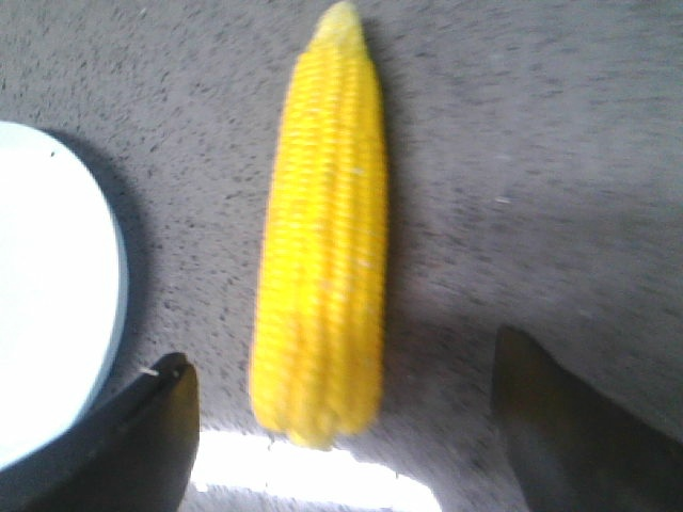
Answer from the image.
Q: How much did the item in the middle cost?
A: I can't tell its price from a photo.
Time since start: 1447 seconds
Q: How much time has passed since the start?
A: 1447 seconds
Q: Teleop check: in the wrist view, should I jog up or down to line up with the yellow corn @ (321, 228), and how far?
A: Target offset 0.9 centimetres up.
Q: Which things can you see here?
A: I can see an ear of corn, part of a round white object like a plate, and two dark gripper fingers on a grey speckled surface.
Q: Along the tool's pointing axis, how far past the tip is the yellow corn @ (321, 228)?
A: 8.2 centimetres more.
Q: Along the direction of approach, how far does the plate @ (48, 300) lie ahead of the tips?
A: Around 13.2 centimetres forward.
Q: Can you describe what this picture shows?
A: A yellow ear of corn lies on a grey speckled surface between two dark gripper fingers, with the edge of a round white object at the left and a bright patch of light near the bottom.
